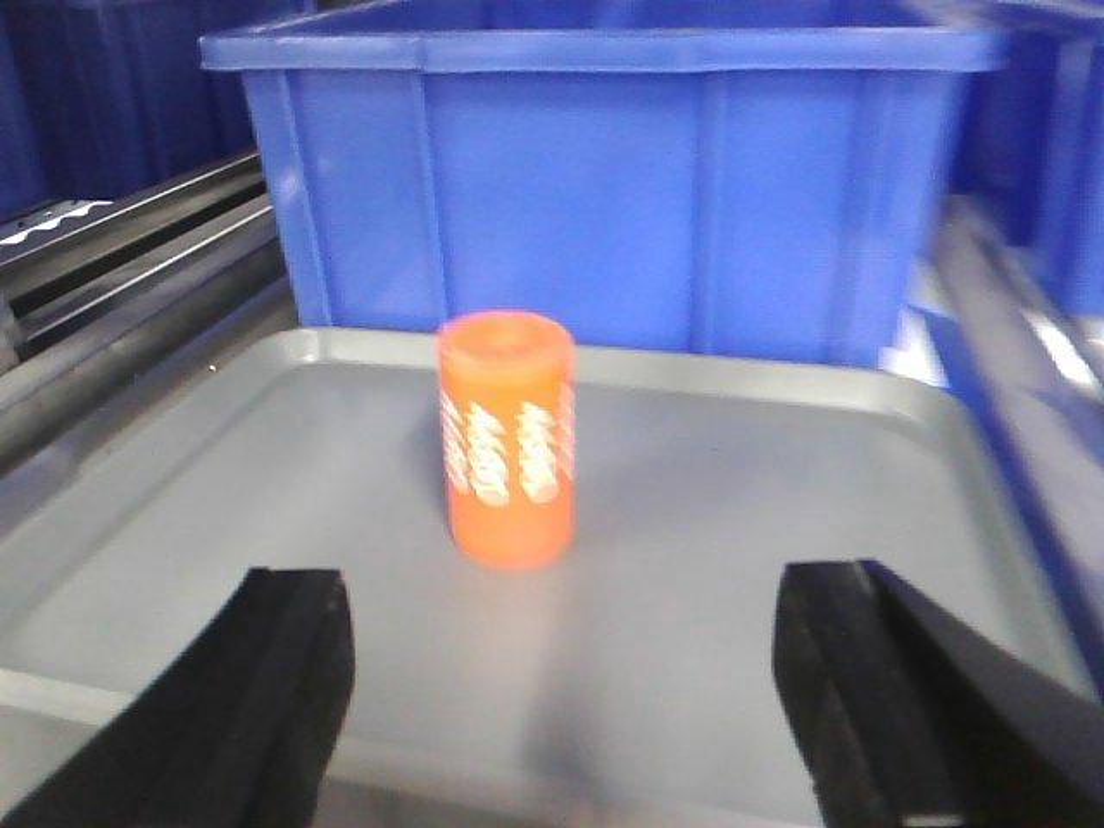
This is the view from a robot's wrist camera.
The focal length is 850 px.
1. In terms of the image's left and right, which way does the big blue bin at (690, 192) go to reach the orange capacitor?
left
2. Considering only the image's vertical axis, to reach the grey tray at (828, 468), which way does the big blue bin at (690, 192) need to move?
down
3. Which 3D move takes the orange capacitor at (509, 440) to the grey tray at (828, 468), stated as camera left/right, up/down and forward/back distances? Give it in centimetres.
13.3 cm right, 1.7 cm down, 7.5 cm forward
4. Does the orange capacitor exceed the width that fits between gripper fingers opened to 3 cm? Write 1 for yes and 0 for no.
1
